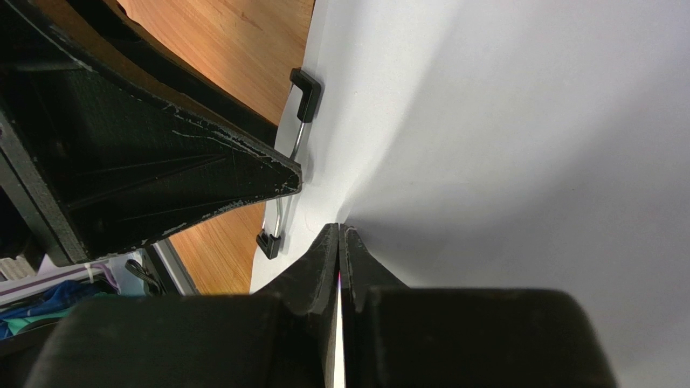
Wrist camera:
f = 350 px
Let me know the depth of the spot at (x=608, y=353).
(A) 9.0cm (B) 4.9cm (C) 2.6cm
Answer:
A
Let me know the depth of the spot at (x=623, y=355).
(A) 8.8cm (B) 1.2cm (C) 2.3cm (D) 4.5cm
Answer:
A
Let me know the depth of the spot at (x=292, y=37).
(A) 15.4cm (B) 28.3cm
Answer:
A
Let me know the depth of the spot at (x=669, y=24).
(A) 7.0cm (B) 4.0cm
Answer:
A
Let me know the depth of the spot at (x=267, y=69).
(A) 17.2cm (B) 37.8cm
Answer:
A
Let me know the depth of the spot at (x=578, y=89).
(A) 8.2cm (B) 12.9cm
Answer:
A
